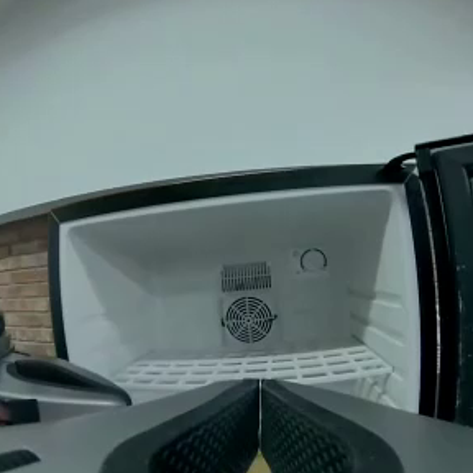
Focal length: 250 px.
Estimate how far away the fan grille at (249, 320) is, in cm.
44.9
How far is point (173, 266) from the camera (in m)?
0.445
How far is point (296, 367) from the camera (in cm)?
30.3
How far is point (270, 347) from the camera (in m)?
0.426
